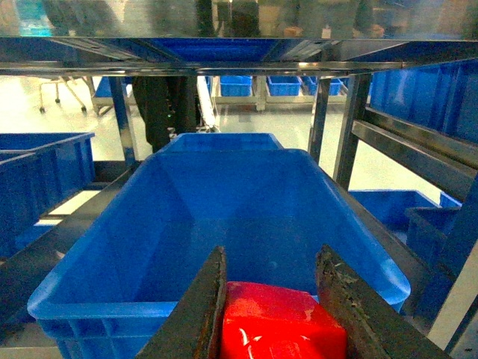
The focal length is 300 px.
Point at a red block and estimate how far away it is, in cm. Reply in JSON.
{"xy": [280, 321], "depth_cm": 7.2}
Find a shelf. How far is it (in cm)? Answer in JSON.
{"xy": [352, 123], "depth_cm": 97.6}
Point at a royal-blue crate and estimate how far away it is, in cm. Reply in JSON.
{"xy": [225, 218], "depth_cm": 69.0}
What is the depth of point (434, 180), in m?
0.60
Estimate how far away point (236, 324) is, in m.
0.07
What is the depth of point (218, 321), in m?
0.08
